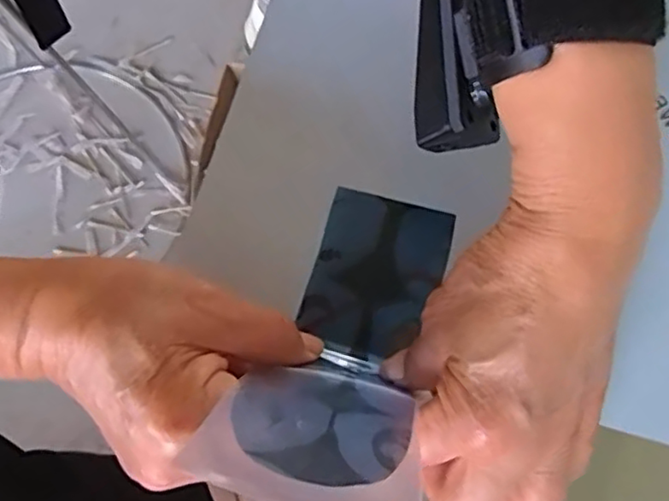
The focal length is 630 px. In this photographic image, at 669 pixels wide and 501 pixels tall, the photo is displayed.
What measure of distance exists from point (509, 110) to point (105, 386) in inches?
6.53

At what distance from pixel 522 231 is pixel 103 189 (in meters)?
0.70

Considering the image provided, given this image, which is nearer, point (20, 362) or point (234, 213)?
point (20, 362)

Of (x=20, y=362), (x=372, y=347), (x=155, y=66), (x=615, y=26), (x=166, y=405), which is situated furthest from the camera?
(x=155, y=66)

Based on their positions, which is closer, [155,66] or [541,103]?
[541,103]

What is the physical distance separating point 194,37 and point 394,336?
27.11 inches

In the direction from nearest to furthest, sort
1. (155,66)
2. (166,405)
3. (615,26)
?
(615,26) → (166,405) → (155,66)

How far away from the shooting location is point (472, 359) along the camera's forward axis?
8.18 inches

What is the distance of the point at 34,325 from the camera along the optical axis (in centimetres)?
22.9

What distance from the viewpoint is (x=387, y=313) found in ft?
0.96

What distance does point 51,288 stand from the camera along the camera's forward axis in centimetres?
23.3

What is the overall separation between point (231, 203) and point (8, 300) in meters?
0.11

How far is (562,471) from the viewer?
0.23 metres

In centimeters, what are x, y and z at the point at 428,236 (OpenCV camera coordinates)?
(4.6, -0.7, 29.9)

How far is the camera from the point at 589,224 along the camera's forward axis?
0.19 m

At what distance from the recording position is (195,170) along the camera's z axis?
31.60 inches

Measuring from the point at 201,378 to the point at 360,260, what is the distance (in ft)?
0.36

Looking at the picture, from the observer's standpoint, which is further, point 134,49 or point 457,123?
point 134,49

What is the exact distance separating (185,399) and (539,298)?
120 millimetres

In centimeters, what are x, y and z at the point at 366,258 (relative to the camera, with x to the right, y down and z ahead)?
(1.6, 0.4, 30.1)

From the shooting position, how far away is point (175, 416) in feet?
0.68

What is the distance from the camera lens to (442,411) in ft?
0.72

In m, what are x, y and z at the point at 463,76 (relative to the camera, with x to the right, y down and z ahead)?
(0.049, -0.066, 0.236)
